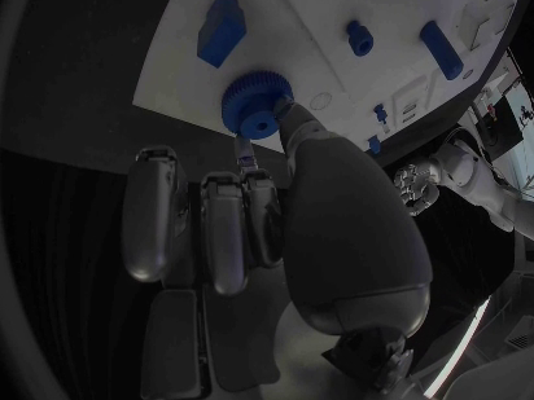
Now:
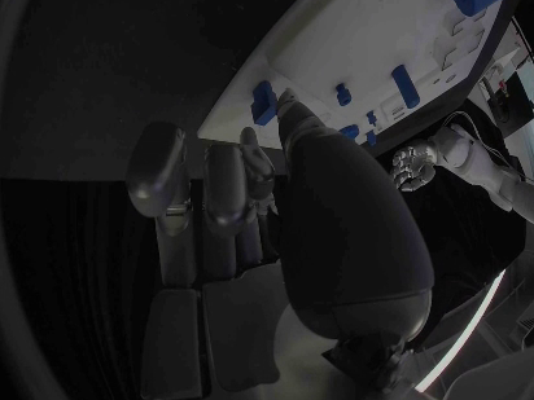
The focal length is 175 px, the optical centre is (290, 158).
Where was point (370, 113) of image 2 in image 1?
[378, 107]
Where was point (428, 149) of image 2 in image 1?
[431, 167]
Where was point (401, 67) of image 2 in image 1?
[433, 24]
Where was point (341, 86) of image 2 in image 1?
[358, 23]
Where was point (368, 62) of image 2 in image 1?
out of view
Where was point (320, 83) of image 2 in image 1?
[328, 9]
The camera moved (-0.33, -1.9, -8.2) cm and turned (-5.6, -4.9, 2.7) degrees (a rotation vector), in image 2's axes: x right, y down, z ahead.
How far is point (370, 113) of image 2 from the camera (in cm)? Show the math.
In image 1: (378, 107)
Lens distortion: too large to triangulate
Depth ≈ 27.6 cm
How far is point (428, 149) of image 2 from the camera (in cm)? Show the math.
In image 1: (431, 167)
Lens distortion: too large to triangulate
Depth ≈ 41.3 cm
